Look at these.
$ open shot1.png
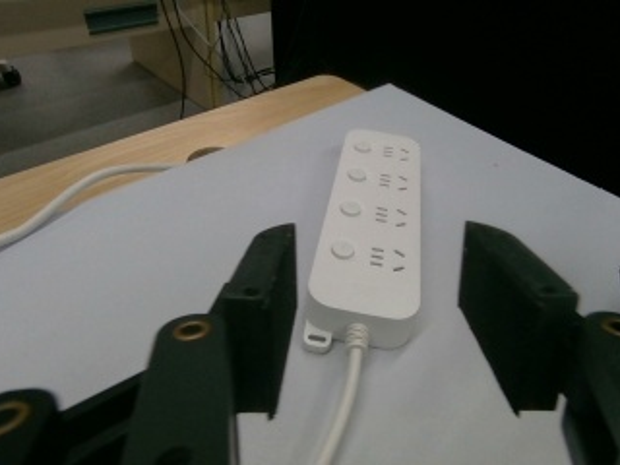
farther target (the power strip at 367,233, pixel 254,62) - pixel 254,62
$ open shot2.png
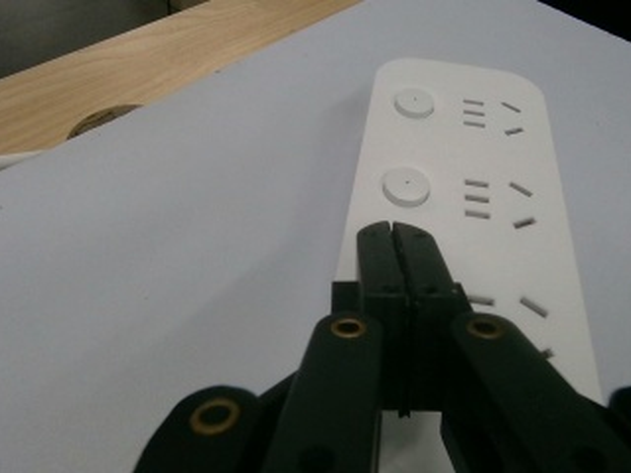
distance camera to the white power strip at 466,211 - 126 mm
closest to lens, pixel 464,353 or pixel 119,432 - pixel 464,353
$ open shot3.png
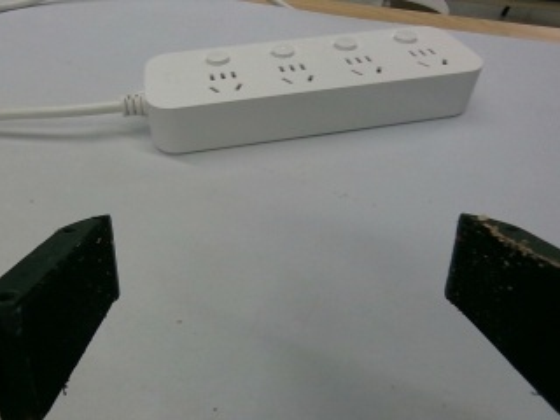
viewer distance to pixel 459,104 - 244 mm
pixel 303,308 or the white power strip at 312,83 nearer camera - pixel 303,308
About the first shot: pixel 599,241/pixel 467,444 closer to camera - pixel 467,444
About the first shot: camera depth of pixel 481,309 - 90 mm
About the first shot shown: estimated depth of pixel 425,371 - 244 mm
